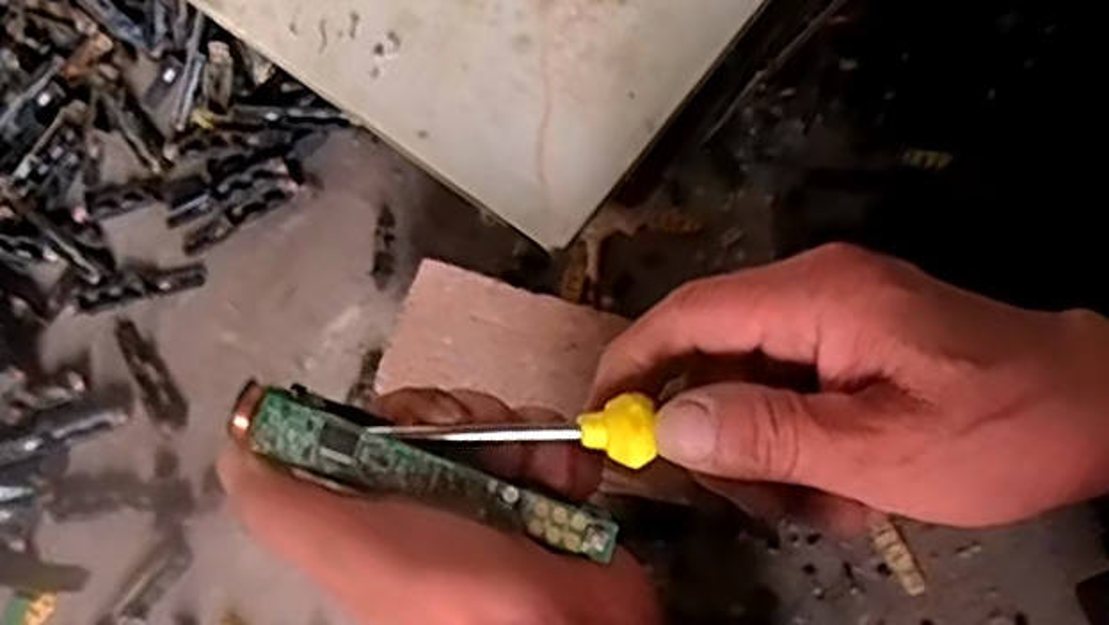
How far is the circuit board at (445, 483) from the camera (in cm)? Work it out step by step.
Edge pixels: (234, 404), (610, 556)
Actual size ≈ 10.6 cm
Size in the image = √((610 − 234)² + (556 − 404)²) = 406 px
Focal length ≈ 1100 px
Distance = focal length × actual size / size in the image = 1100 × 10.6 / 406 = 28.7 cm
